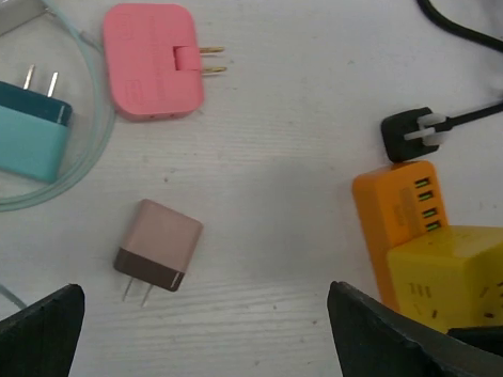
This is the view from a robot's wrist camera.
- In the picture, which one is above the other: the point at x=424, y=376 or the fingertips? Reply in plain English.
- The fingertips appear above the point at x=424, y=376 in the picture.
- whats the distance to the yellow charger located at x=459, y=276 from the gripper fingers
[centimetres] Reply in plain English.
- The separation between the fingertips and the yellow charger located at x=459, y=276 measures 15.1 centimeters.
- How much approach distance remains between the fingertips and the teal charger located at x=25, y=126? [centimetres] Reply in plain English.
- Measured along the approach axis, the fingertips are short of the teal charger located at x=25, y=126 by 10.1 centimeters.
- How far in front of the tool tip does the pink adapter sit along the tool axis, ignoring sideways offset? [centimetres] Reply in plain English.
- The along-axis distance from the fingertips to the pink adapter works out to 15.4 centimeters.
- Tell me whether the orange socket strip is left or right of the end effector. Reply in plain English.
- Relative to the gripper, the orange socket strip is on the right.
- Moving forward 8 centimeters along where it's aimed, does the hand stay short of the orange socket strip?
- Yes.
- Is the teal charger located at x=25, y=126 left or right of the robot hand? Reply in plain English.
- Compared with the jaws, the teal charger located at x=25, y=126 is off to the left.
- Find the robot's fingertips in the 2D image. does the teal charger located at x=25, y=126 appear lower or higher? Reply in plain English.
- In the 2D image, the teal charger located at x=25, y=126 appears higher than the robot's fingertips.
